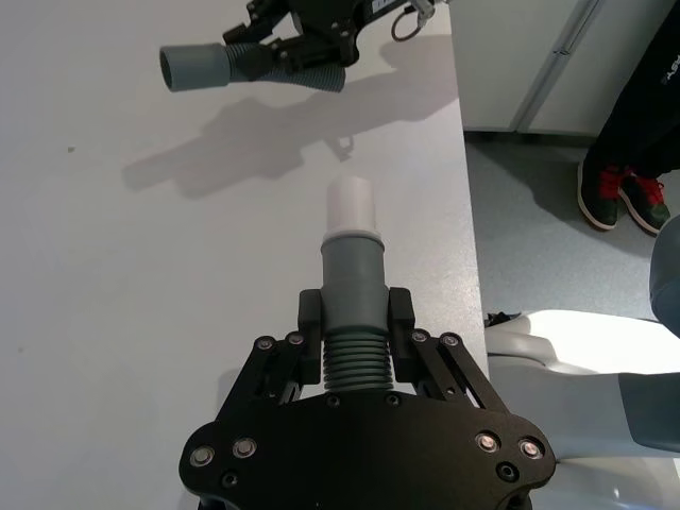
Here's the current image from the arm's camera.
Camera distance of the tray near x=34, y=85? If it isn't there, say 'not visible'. not visible
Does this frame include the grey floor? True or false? true
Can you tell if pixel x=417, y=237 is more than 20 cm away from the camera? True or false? true
